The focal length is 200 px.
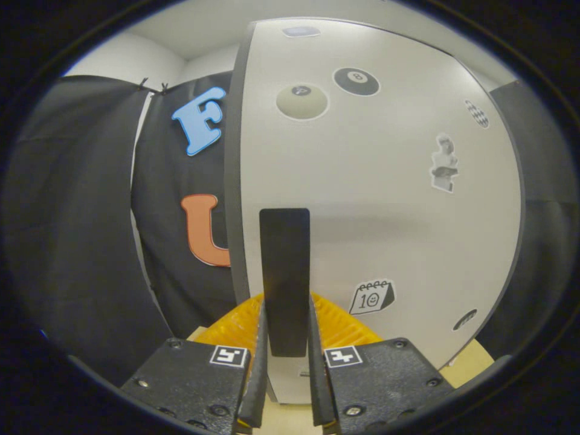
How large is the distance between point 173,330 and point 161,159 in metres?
1.02

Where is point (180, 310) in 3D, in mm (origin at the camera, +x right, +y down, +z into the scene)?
(-519, 510, 715)

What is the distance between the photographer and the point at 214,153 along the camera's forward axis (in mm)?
663

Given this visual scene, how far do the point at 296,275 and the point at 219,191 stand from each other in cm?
60.3

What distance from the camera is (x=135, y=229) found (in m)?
0.68

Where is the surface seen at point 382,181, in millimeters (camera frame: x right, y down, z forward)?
(84, -38, 160)

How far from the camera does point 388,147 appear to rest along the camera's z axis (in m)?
0.16

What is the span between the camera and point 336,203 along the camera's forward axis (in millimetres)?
162

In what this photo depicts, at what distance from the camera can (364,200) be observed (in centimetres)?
16.2

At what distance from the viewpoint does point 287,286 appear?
0.14 metres

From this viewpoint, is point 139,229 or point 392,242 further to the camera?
point 139,229

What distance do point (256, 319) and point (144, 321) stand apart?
3.267 feet

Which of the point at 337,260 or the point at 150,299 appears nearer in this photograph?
the point at 337,260

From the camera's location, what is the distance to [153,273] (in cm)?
70.9

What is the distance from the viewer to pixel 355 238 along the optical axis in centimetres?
16.4

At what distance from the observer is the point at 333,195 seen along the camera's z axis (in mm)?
162

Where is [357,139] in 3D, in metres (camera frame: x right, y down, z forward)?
(0.063, -0.083, 0.159)

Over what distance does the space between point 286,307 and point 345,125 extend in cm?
18.9

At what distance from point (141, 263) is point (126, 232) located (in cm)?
18.1

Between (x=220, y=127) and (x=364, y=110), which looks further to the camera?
(x=220, y=127)
